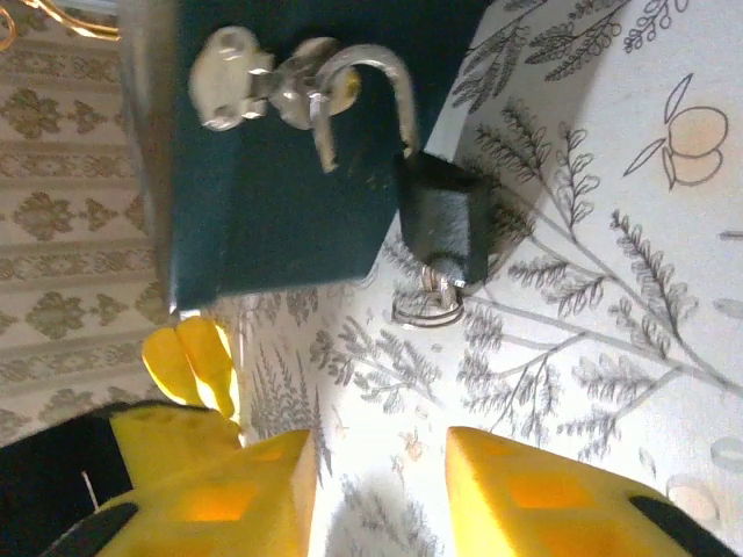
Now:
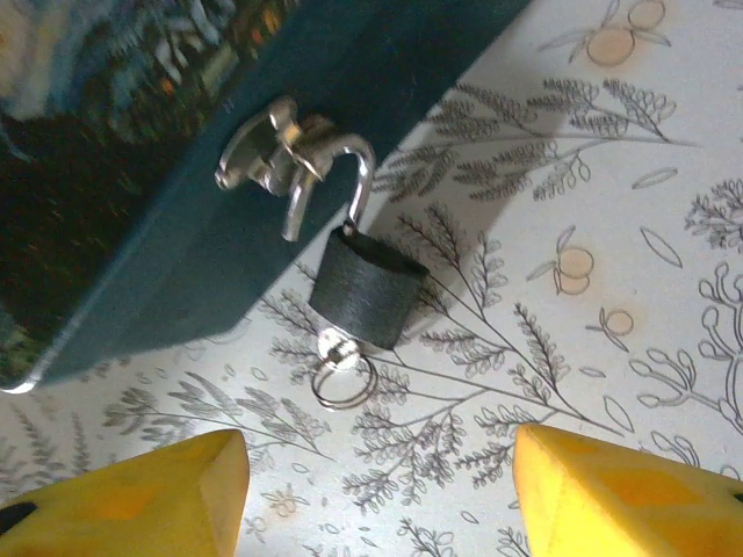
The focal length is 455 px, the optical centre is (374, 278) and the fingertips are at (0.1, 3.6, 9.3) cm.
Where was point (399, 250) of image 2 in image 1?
[480, 169]
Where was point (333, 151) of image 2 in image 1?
[332, 69]
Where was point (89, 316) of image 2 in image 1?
[181, 260]
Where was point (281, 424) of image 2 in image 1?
[405, 367]
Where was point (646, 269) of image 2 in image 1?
out of view
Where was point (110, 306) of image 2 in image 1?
[194, 248]
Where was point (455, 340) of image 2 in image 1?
[544, 270]
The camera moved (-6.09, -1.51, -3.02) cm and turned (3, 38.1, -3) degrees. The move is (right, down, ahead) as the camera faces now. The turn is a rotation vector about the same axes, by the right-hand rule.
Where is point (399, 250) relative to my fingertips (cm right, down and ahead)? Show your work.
Match in image 1: (480, 169)
Lens distortion: small
With the camera's turn undone = (480, 169) rotated by (-3, -38.1, 3) degrees = (168, 186)
Shift in x = 168 - 399 = -231 px
Pixels from centre = 168 - 374 = -206 px
Depth = (focal length * move right - pixels from centre * move ahead) / shift = (455 * (-6.09) - (-206) * (-3.02)) / (-231) = (-2770.95 - 622.12) / (-231) = -3393.07 / (-231) = 14.7 cm
Right of the camera = (x - centre x) * depth / focal length = (399 - 374) * 14.7 / 455 = 0.8 cm
Down from the camera = (y - centre y) * depth / focal length = (250 - 278) * 14.7 / 455 = -0.9 cm
From the fingertips = (right, down, depth) - fingertips = (0.8, -0.9, 14.7) - (0.1, 3.6, 9.3) = (0.7, -4.5, 5.4) cm
If I closed now, would that point be between the fingertips? no
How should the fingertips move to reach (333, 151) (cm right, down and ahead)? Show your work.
Match in image 1: (332, 69)
Lens distortion: small
With the camera's turn undone = (332, 69) rotated by (-3, -38.1, 3) degrees = (-31, 19)
Shift in x = -31 - 333 = -364 px
Pixels from centre = -31 - 374 = -405 px
Depth = (focal length * move right - pixels from centre * move ahead) / shift = (455 * (-6.09) - (-405) * (-3.02)) / (-364) = (-2770.95 - 1223.1) / (-364) = -3994.05 / (-364) = 11.0 cm
Right of the camera = (x - centre x) * depth / focal length = (333 - 374) * 11.0 / 455 = -1.0 cm
Down from the camera = (y - centre y) * depth / focal length = (151 - 278) * 11.0 / 455 = -3.1 cm
From the fingertips = (right, down, depth) - fingertips = (-1.0, -3.1, 11.0) - (0.1, 3.6, 9.3) = (-1.1, -6.7, 1.7) cm
If I closed now, would that point be between the fingertips? no
